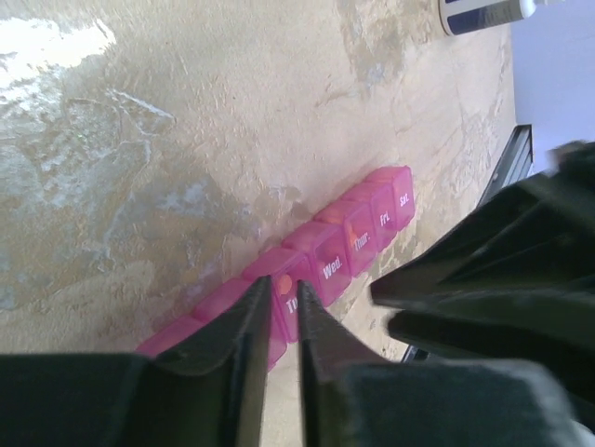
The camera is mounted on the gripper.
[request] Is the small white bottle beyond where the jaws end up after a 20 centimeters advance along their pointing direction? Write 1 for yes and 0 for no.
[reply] 1
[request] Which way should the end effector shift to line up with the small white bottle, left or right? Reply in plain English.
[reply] Right, as far as I can tell.
